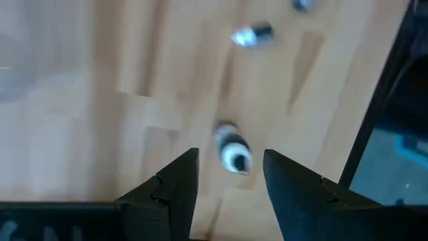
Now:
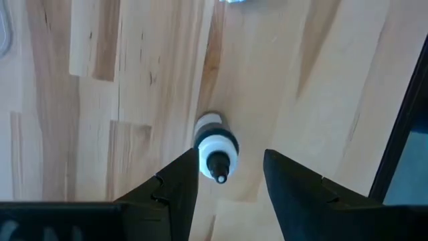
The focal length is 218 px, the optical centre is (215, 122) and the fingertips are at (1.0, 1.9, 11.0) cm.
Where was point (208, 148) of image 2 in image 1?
[230, 151]
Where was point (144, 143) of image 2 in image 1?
[171, 144]
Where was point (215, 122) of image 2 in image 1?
[231, 130]
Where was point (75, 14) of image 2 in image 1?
[127, 47]
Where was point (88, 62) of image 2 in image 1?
[133, 83]
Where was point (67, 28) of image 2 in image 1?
[120, 58]
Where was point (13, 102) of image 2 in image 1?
[73, 111]
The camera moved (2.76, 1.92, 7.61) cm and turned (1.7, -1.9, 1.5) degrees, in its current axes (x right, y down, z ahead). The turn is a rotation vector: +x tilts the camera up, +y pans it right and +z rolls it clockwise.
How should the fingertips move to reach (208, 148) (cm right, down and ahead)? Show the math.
Same point in image 1: (230, 151)
Lens distortion: small
Corrected for the turn = (230, 151) rotated by (-1.7, 1.9, -1.5) degrees = (238, 157)
Parallax in x = 238 − 208 = 30 px
Pixels from centre = 238 − 215 = 23 px
Depth = (focal length × move right − pixels from centre × move ahead) ÷ parallax = (218 × 2.76 − 23 × 7.61) ÷ 30 = (601.68 − 175.03) ÷ 30 = 426.65 ÷ 30 = 14.2 cm
Right of the camera = (x − centre x) × depth ÷ focal length = (208 − 215) × 14.2 ÷ 218 = -0.5 cm
Down from the camera = (y − centre y) × depth ÷ focal length = (148 − 122) × 14.2 ÷ 218 = 1.7 cm
From the fingertips = (right, down, depth) − fingertips = (-0.5, 1.7, 14.2) − (1.0, 1.9, 11.0) = (-1.5, -0.2, 3.2) cm
Between the fingers? no
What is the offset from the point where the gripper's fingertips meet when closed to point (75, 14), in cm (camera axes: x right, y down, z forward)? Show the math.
Same point in image 1: (127, 47)
Lens distortion: small
Corrected for the turn = (127, 47) rotated by (-1.7, 1.9, -1.5) degrees = (134, 57)
Parallax in x = 134 − 75 = 59 px
Pixels from centre = 134 − 215 = -81 px
Depth = (focal length × move right − pixels from centre × move ahead) ÷ parallax = (218 × 2.76 − (-81) × 7.61) ÷ 59 = (601.68 − (-616.41)) ÷ 59 = 1218.09 ÷ 59 = 20.6 cm
Right of the camera ≈ -13.5 cm
Down from the camera ≈ -10.3 cm
From the fingertips = (right, down, depth) − fingertips = (-13.5, -10.3, 20.6) − (1.0, 1.9, 11.0) = (-14.5, -12.2, 9.6) cm
Between the fingers? no
